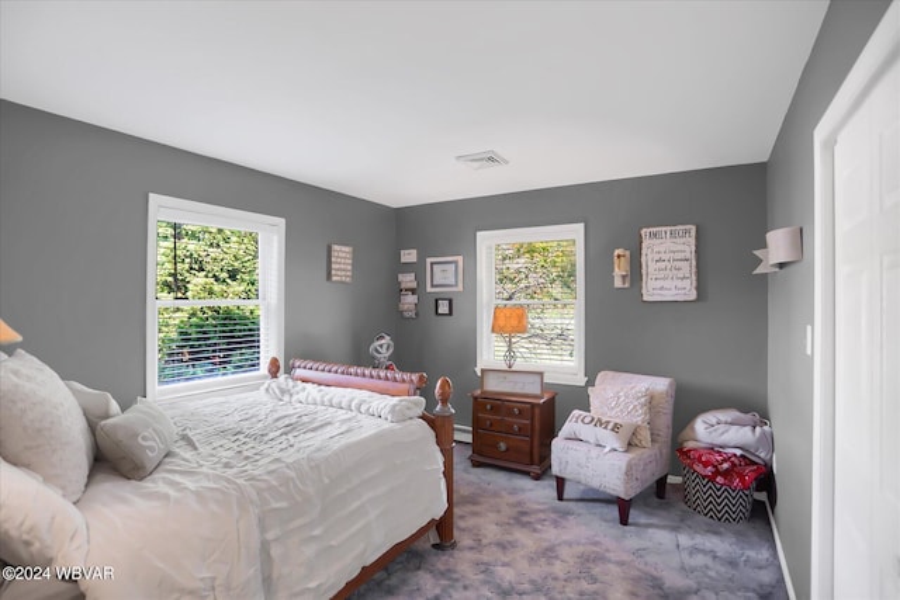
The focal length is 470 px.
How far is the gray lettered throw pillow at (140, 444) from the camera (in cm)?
178.8
